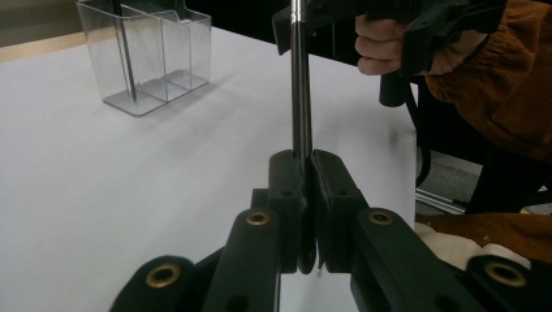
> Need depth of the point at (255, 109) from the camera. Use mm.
355 mm
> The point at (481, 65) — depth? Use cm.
26.1 cm
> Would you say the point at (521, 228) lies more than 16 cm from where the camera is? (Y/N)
Y
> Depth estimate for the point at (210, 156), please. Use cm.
27.0 cm
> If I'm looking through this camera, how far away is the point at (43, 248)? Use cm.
17.5 cm
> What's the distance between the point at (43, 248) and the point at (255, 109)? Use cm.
24.5 cm
